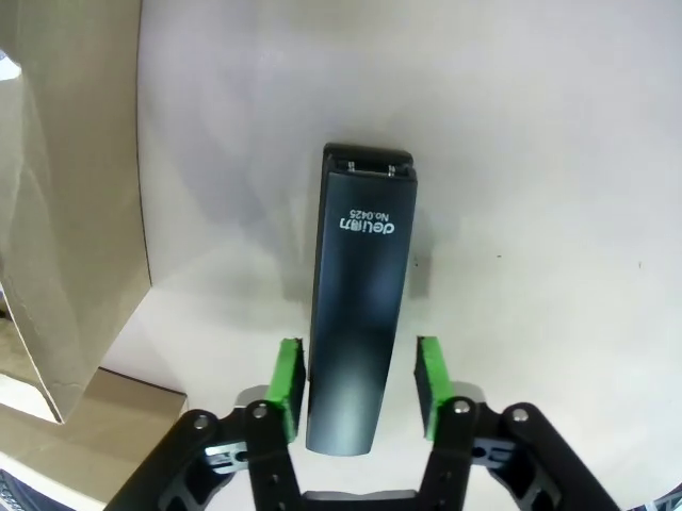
What depth would a depth sensor at the camera report for the surface at [469, 365] in m? Roughly is fine. Reply in plain English. -> It's roughly 0.19m from the lens.
How far does the surface at [247, 425] sit from the surface at [157, 307] in m? Roughly is fine. Reply in plain English. -> Estimated: 0.10m.
Check whether the distance from the camera to the surface at [247, 425] exceeds 0.2m. Write 1 for yes and 0 for no. -> 0
Of the two, the surface at [178, 143] and the surface at [157, 307], which one is farther back? Reply in plain English. -> My answer is the surface at [157, 307].
